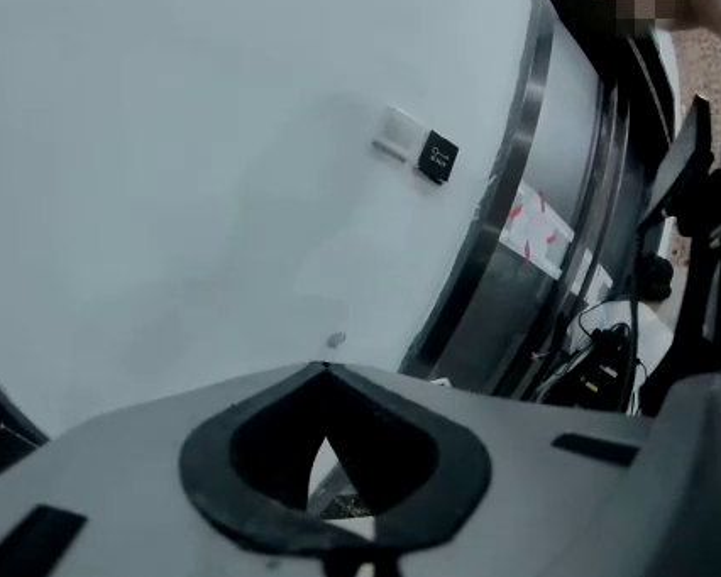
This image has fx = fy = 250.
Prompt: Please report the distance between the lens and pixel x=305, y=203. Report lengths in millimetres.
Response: 454mm

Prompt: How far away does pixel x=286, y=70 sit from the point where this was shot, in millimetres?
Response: 348mm

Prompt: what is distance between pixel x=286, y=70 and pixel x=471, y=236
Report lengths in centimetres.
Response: 54.6cm

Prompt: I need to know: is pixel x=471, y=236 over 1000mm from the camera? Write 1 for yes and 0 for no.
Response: 0

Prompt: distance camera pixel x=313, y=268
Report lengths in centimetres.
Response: 50.7cm

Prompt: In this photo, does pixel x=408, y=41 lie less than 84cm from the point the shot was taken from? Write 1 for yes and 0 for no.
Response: 1

